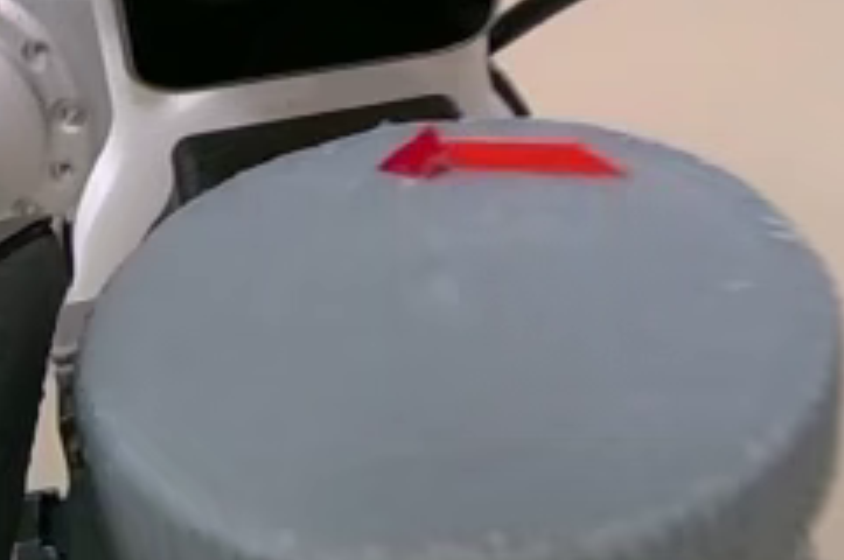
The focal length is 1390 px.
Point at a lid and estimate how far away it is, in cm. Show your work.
Pixel: (453, 407)
Opposite edges: (82, 404), (835, 404)
Apparent span = 835 - 82 = 753 px
Real span ≈ 4.2 cm
Depth = focal length · real span / apparent span = 1390 · 4.2 / 753 = 7.8 cm
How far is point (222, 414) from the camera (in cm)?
7.7
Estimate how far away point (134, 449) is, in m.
0.076
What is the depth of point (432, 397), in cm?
7.6
